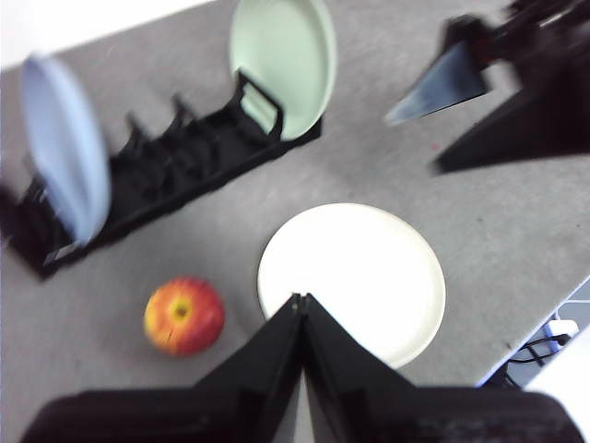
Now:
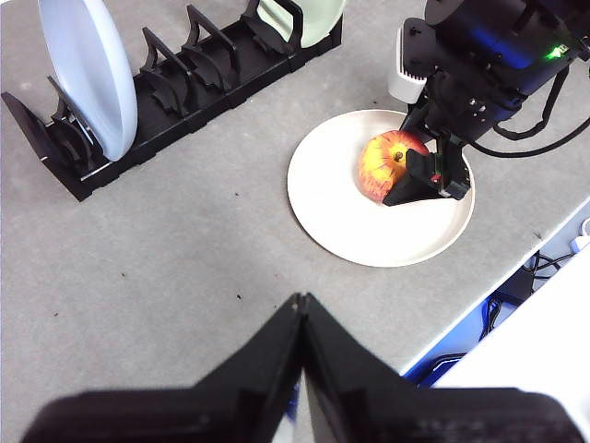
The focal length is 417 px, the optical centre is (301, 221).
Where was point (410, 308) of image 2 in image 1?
hidden
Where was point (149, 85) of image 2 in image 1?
[127, 167]
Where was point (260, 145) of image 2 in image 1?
[234, 232]
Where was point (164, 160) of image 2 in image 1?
[135, 241]
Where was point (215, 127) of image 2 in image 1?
[190, 211]
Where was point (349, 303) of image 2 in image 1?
hidden
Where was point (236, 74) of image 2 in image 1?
[216, 160]
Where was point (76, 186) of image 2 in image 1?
[39, 266]
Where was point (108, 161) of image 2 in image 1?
[75, 242]
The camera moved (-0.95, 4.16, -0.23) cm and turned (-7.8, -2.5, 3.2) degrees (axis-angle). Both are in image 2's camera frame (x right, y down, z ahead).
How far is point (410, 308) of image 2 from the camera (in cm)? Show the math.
In image 1: hidden, so can't triangulate
Estimated depth ≈ 41.5 cm
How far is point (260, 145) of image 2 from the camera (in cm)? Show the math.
In image 1: (234, 232)
Lens distortion: small
With the camera's turn undone = (234, 232) rotated by (7.8, 2.5, -3.2) degrees = (251, 178)
Disparity in y = 178 - 145 = 33 px
Pixels from centre = 178 - 221 = -43 px
Depth = (focal length · move down - pixels from centre · move ahead) / disparity = (417 · 4.16 - (-43) · (-0.23)) / 33 = (1734.72 - 9.89) / 33 = 1724.83 / 33 = 52.3 cm
